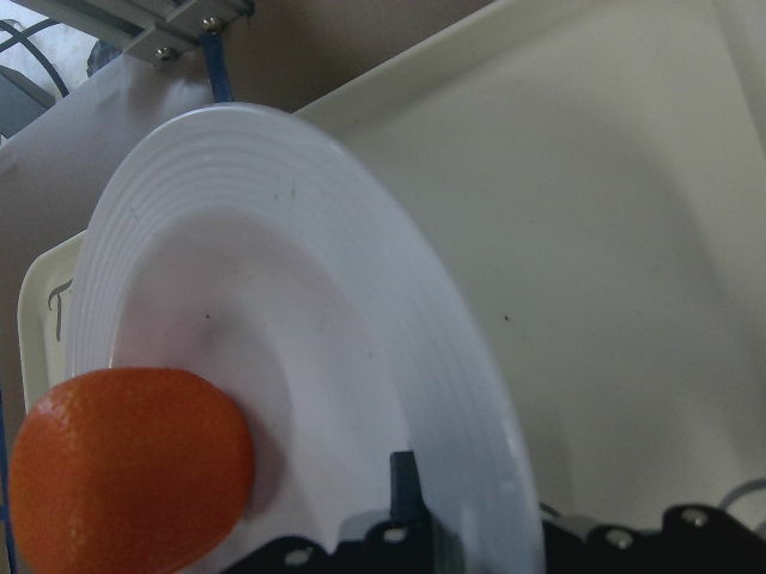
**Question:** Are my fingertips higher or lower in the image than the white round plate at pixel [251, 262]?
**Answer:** lower

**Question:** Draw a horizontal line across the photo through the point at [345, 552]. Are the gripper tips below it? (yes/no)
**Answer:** no

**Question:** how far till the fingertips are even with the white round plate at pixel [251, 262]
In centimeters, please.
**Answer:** 3.2

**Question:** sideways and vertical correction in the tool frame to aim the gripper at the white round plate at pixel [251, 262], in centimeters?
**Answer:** left by 5.7, up by 6.4

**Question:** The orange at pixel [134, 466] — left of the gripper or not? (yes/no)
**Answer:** yes

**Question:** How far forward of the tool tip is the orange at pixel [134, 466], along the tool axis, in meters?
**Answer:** 0.032

